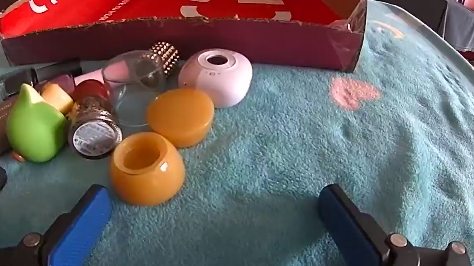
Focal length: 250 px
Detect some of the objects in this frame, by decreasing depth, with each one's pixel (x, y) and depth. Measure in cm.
gold studded cylinder: [169, 55]; 17.7 cm
white pink round device: [225, 75]; 15.0 cm
clear glass cup: [134, 78]; 13.4 cm
orange round lid: [184, 116]; 13.1 cm
glass spice jar: [94, 131]; 12.1 cm
green toy figure: [36, 131]; 11.2 cm

